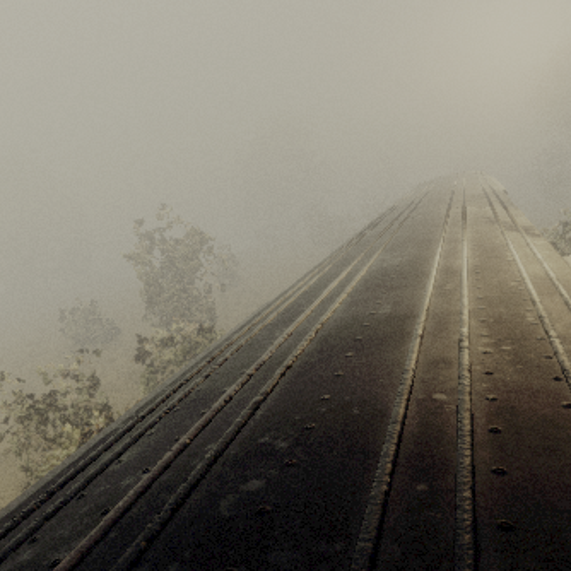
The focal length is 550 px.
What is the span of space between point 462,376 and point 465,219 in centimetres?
696

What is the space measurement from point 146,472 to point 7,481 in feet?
51.9

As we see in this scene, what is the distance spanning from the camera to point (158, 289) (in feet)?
76.6

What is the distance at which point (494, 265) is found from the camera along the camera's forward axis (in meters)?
5.70

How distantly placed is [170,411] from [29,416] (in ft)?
35.5

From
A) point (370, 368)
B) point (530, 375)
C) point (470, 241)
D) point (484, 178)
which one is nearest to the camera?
point (530, 375)

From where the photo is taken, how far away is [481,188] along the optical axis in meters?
16.3

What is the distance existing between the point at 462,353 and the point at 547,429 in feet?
3.05

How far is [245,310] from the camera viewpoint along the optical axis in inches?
1253

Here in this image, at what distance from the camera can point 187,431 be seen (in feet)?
10.2

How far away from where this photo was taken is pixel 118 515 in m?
2.29

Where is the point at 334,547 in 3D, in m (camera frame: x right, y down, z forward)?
(0.16, 0.86, 1.74)

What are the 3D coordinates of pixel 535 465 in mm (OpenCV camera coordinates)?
(972, 705, 2084)

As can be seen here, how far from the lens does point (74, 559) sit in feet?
6.64

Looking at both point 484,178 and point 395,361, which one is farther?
point 484,178

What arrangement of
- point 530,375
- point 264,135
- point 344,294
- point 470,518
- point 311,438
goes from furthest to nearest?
point 264,135, point 344,294, point 530,375, point 311,438, point 470,518

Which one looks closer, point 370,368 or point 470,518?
point 470,518

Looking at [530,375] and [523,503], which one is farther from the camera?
[530,375]
